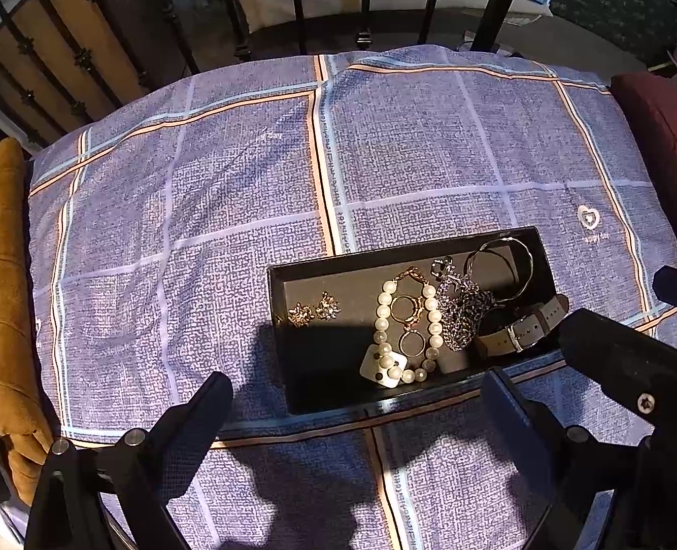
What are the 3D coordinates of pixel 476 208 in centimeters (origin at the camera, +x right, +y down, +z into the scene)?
(11.5, -5.7, 24.1)

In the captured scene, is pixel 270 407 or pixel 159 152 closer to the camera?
pixel 270 407

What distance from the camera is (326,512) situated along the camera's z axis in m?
0.180

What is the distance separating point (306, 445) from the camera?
0.197 meters

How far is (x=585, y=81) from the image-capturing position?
270 mm

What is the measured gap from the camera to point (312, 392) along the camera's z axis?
0.211m

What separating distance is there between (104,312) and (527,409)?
30.6 cm

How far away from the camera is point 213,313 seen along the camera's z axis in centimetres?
22.3

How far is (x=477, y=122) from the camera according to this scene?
0.849ft

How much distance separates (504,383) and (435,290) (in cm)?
13.4

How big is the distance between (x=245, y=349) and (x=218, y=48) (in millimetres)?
1289

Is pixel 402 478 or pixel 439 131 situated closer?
pixel 402 478

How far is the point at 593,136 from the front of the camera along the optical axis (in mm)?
249

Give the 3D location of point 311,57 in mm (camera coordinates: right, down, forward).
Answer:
(-35, -255, 302)

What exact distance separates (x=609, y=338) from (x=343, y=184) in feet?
0.735

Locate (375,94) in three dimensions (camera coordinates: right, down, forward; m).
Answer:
(0.034, -0.178, 0.269)

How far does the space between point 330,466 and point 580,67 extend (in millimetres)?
1839

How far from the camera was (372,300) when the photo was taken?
0.740ft

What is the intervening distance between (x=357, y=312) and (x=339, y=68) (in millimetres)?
255

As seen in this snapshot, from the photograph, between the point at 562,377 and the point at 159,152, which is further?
the point at 159,152

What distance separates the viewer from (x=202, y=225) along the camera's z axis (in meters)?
0.239
